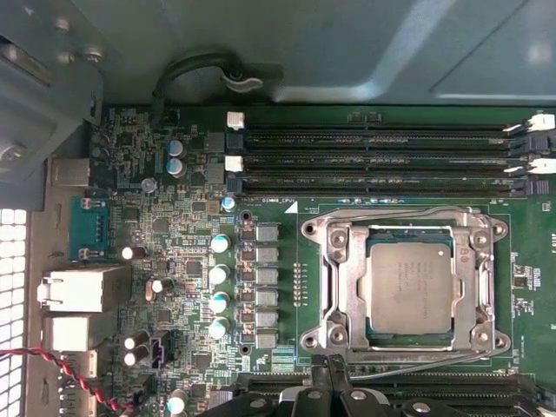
Measured from the camera, the spot at (340, 278) is 7 inches away.
The z-distance from the camera to the spot at (510, 256) is 7 inches.
Measured in 3D, the distance from the spot at (510, 256) to the spot at (115, 57) is 8 inches.
The spot at (277, 159) sits 7 inches from the camera.
The vector from the spot at (340, 278) to the spot at (397, 294) has a length of 1 inch.
The direct distance between the spot at (270, 62) and the spot at (277, 159) works out to 2 inches.
Along the camera's viewing axis, the spot at (270, 62) is 6 inches out.
The depth of the spot at (397, 294) is 6 inches.
